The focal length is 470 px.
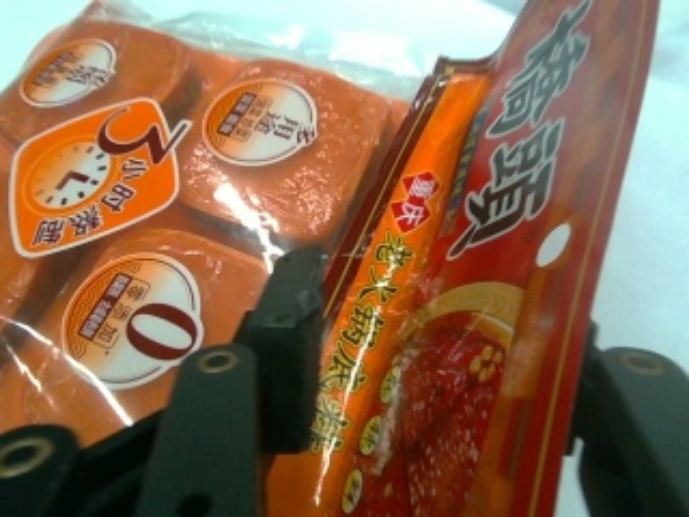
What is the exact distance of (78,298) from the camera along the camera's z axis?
12.5 centimetres

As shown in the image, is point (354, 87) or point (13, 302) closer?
point (13, 302)

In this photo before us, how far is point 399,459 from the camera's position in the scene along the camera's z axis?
10.2cm

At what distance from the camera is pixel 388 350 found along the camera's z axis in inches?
4.73

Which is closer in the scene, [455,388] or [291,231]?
[455,388]

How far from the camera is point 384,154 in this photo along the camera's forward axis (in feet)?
0.466

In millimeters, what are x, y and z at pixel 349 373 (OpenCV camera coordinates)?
(1, 29, 118)

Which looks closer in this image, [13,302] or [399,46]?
[13,302]

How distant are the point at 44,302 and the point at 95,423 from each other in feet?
0.125

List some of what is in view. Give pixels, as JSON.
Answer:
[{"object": "bag", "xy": [485, 324]}]

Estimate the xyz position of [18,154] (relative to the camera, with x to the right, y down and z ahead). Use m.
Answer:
(-0.104, -0.034, 0.152)

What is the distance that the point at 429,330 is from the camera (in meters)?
0.111

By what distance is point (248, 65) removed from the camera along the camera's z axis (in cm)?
16.0

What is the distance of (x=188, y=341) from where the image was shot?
116 mm

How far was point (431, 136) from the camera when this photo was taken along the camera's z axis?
146 millimetres

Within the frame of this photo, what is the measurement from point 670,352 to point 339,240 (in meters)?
0.094

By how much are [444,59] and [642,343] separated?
0.367 feet

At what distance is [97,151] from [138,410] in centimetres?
8.3
